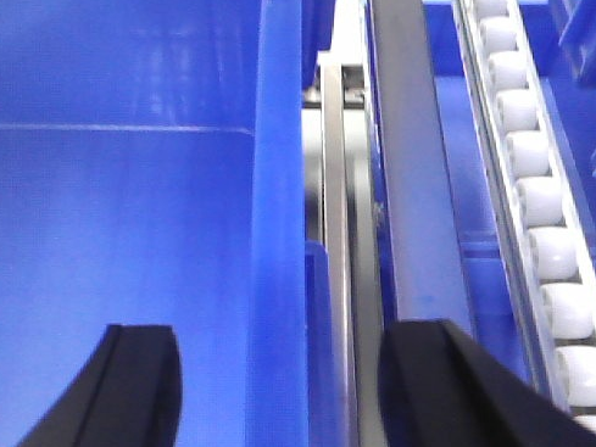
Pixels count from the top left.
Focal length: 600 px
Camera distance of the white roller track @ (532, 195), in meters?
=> Roughly 0.363 m.
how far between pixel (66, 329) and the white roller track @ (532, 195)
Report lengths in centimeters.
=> My estimate is 27.1 cm.
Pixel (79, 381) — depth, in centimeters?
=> I'd say 9.4 cm.
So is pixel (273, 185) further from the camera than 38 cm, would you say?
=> No.
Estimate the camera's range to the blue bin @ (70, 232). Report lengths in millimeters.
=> Somewhere near 340 mm.
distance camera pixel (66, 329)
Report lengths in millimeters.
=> About 311 mm from the camera.
